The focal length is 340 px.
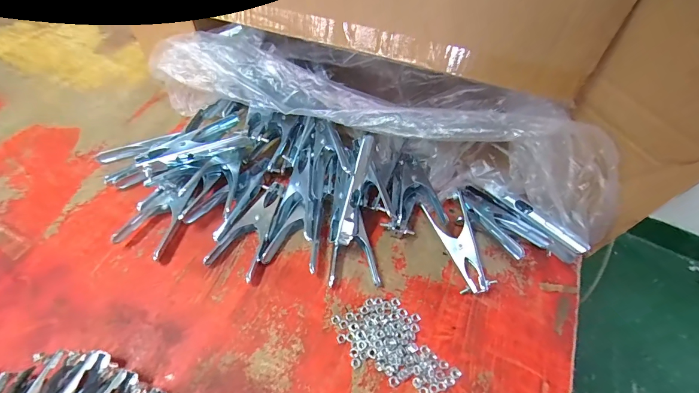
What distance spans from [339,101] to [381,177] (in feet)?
0.372

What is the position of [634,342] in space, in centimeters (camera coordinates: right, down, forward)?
(107.2, 54.8, 128.4)

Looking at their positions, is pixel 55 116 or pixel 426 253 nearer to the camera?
pixel 426 253

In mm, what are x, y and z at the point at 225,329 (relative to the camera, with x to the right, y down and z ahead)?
(-135, 145, 373)

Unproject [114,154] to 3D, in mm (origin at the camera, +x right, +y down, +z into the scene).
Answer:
(-334, -59, 486)

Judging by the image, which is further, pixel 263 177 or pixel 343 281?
pixel 263 177

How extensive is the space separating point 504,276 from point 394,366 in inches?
7.34

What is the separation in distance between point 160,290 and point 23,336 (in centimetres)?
13.4

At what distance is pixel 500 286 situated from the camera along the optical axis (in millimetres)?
431

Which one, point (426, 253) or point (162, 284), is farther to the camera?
point (426, 253)

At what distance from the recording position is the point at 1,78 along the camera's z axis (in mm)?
556

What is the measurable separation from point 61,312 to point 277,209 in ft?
0.841

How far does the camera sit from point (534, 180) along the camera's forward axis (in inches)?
15.62

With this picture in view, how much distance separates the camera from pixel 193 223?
440 mm

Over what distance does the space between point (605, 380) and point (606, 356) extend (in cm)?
7.9

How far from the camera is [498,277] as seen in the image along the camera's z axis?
1.440 feet

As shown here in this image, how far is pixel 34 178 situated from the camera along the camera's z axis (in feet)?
1.518

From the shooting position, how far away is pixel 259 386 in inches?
13.57

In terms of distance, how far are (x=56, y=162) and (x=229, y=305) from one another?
0.335 metres

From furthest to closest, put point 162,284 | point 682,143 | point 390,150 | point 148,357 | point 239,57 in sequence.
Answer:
point 390,150 → point 239,57 → point 162,284 → point 148,357 → point 682,143

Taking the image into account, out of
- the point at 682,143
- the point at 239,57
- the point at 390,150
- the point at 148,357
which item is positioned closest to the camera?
the point at 682,143

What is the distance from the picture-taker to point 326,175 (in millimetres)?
459

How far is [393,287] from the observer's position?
413mm
